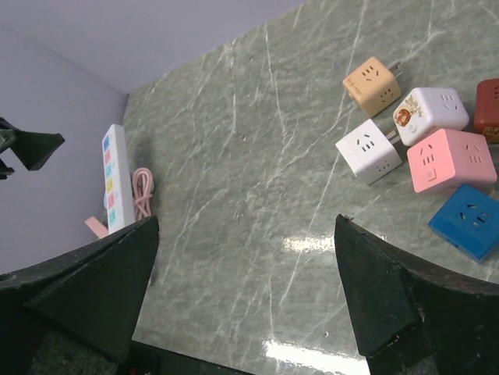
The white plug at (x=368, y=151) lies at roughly 40.2 cm from the camera.
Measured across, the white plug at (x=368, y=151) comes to 5.7 cm.
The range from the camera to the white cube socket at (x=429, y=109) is 35.8 cm.
